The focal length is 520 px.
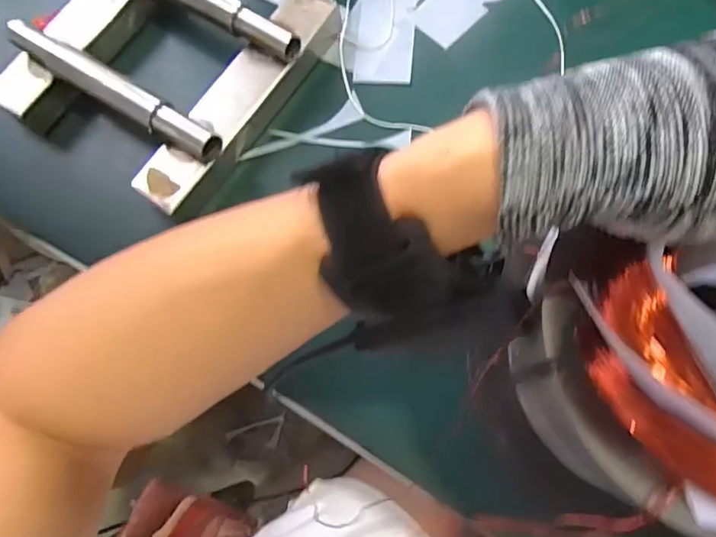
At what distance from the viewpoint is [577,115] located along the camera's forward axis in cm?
12.9

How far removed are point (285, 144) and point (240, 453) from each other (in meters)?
0.803

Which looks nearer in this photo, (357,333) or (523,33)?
(357,333)

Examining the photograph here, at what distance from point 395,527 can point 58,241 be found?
36.0 cm

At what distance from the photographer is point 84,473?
0.646 feet

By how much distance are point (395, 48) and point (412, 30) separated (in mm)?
21

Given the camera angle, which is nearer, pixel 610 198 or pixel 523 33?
pixel 610 198

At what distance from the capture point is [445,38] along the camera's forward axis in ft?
1.300

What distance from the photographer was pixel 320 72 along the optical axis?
40.0 cm

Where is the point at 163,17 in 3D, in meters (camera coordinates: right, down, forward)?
(-0.151, -0.201, 0.434)

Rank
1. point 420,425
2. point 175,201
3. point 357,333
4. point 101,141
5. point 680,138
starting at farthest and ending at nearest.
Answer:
point 101,141, point 175,201, point 420,425, point 357,333, point 680,138

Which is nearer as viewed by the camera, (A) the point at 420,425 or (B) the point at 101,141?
(A) the point at 420,425

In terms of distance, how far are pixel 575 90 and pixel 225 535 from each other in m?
0.535

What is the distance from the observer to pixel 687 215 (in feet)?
0.422

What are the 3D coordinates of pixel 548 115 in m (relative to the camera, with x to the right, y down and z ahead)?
(0.051, -0.040, 0.131)

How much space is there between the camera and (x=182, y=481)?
1029 mm

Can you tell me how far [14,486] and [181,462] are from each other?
3.001ft

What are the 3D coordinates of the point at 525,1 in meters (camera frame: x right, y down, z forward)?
(0.135, -0.212, 0.395)

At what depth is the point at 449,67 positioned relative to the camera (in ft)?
1.281

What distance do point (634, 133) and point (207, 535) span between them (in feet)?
1.768

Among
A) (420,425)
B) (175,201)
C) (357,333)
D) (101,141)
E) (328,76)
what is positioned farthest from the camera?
(101,141)

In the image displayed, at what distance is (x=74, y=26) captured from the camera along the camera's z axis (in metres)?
0.407

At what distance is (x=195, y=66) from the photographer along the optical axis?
0.482 metres
